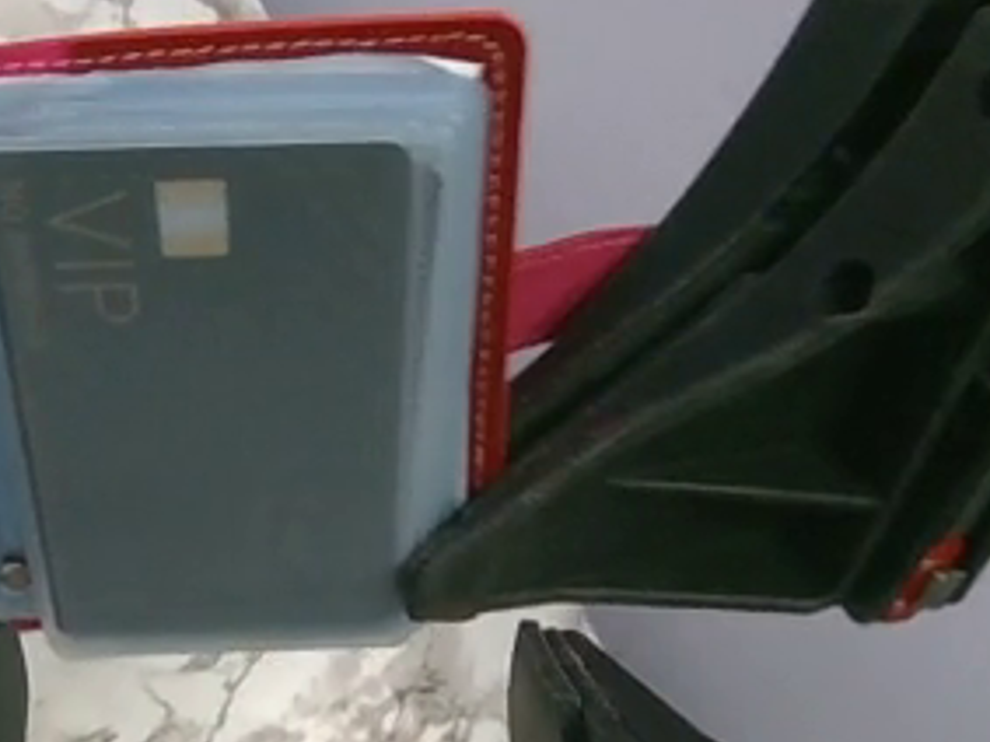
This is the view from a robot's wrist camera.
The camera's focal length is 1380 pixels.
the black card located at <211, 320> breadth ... 2.1 inches
